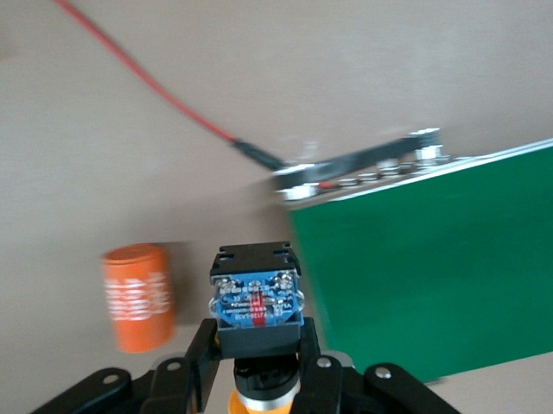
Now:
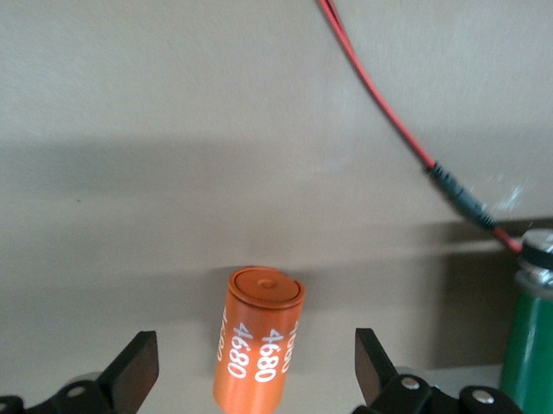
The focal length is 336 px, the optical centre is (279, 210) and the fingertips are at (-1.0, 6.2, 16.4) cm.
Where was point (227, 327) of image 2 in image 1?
[107, 286]
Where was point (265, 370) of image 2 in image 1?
[138, 310]
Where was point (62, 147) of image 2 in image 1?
out of view
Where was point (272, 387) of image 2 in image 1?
[150, 324]
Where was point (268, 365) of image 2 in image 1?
[140, 306]
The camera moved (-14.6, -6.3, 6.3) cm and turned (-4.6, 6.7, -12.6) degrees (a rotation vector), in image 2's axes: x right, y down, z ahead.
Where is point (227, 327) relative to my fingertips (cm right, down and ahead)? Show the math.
In image 1: (107, 286)
Lens distortion: small
With the camera's turn undone = (107, 286) rotated by (4.6, -6.7, 12.6) degrees = (46, 217)
Disparity in x = 46 − 227 = -181 px
Pixels from centre = 46 − 279 = -233 px
Depth = (focal length × move right − pixels from centre × move ahead) / disparity = (336 × (-14.6) − (-233) × 6.3) / (-181) = (-4905.6 − (-1467.9)) / (-181) = -3437.7 / (-181) = 19.0 cm
Right of the camera = (x − centre x) × depth / focal length = (227 − 279) × 19.0 / 336 = -2.9 cm
Down from the camera = (y − centre y) × depth / focal length = (327 − 210) × 19.0 / 336 = 6.6 cm
Offset = (right, down, depth) − fingertips = (-2.9, 6.6, 19.0) − (-1.0, 6.2, 16.4) = (-1.9, 0.4, 2.6) cm
Would closing now pinch that exact spot? no
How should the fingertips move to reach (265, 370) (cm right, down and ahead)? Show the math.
In image 1: (138, 310)
Lens distortion: small
With the camera's turn undone = (138, 310) rotated by (4.6, -6.7, 12.6) degrees = (76, 248)
Disparity in x = 76 − 265 = -189 px
Pixels from centre = 76 − 279 = -203 px
Depth = (focal length × move right − pixels from centre × move ahead) / disparity = (336 × (-14.6) − (-203) × 6.3) / (-189) = (-4905.6 − (-1278.9)) / (-189) = -3626.7 / (-189) = 19.2 cm
Right of the camera = (x − centre x) × depth / focal length = (265 − 279) × 19.2 / 336 = -0.8 cm
Down from the camera = (y − centre y) × depth / focal length = (370 − 210) × 19.2 / 336 = 9.1 cm
Offset = (right, down, depth) − fingertips = (-0.8, 9.1, 19.2) − (-1.0, 6.2, 16.4) = (0.2, 2.9, 2.8) cm
Would closing now pinch that exact spot? no
